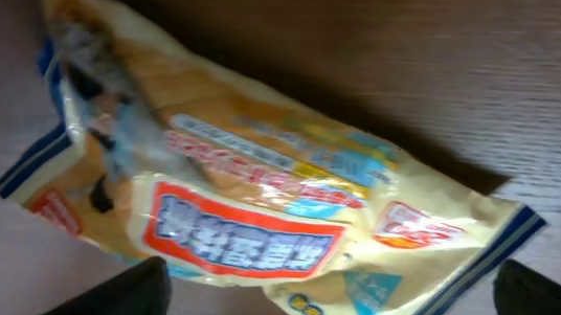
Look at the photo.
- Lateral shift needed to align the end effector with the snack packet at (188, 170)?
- Should be 5.3 centimeters left.
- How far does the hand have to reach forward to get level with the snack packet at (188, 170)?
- The snack packet at (188, 170): 4.0 centimeters.
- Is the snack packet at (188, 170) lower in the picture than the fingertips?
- No.
